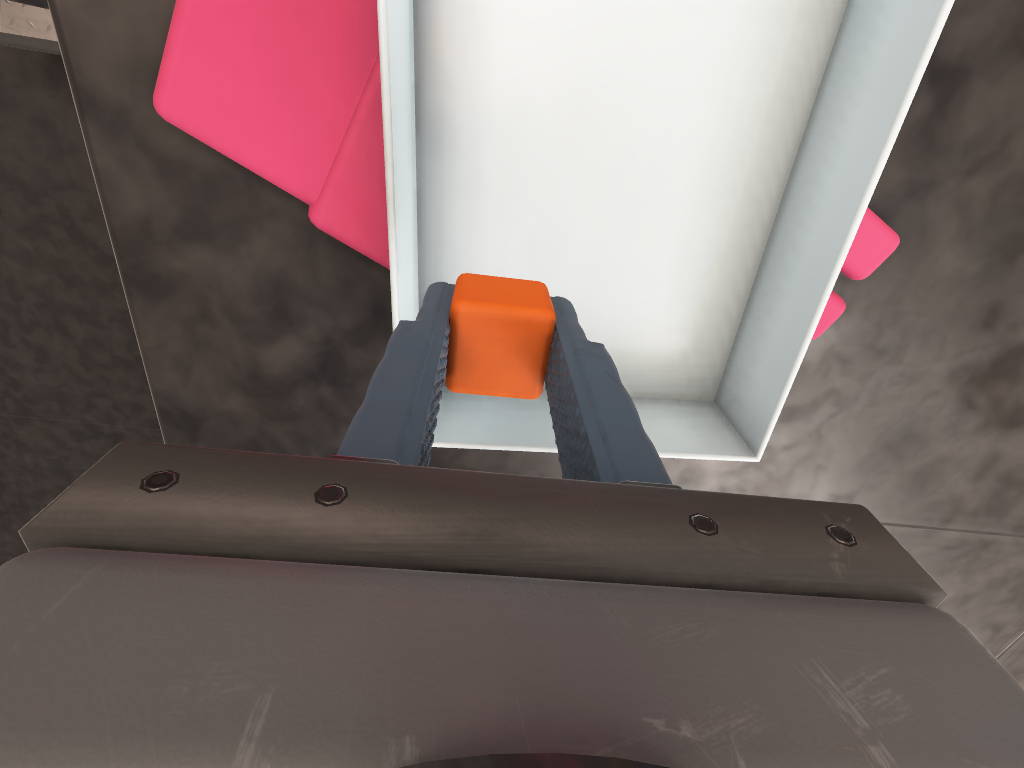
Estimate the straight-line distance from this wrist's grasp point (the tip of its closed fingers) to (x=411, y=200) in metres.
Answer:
0.108

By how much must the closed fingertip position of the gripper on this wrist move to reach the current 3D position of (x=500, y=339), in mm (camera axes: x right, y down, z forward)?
(2, 14, -36)

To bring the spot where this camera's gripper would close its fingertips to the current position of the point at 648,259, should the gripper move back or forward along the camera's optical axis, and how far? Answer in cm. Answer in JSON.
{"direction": "forward", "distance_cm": 10.1}

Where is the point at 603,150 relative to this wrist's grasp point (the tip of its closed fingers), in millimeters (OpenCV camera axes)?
(59, -106, 69)

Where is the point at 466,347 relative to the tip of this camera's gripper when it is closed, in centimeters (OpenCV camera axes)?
(-1.0, 1.6, -3.5)

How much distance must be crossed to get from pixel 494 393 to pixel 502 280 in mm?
46

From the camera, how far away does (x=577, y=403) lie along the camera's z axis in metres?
0.128

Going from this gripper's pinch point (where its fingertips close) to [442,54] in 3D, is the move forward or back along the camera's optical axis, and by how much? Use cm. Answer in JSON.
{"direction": "forward", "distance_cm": 4.4}

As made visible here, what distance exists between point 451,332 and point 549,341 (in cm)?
3.6

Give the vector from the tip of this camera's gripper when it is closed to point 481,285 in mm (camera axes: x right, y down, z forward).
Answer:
(-6, -8, -25)

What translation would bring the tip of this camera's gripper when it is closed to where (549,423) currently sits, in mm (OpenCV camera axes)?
(31, 56, 112)

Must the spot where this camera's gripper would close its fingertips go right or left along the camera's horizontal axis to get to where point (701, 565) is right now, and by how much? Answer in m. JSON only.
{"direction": "right", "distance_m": 0.034}

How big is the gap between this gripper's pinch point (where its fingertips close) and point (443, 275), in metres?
0.117

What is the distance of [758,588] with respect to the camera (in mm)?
69

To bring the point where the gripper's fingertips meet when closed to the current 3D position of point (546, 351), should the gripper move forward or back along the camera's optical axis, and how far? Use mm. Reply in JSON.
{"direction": "back", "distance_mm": 32}

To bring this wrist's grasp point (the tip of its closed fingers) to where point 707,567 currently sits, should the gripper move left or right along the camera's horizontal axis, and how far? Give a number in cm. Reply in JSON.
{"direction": "right", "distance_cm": 3.4}

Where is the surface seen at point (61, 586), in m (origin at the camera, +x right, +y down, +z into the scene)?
(-0.050, 0.022, 0.052)

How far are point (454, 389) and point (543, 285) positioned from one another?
0.183 ft

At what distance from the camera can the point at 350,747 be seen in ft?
0.142

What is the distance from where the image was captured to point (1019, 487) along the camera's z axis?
0.453 metres
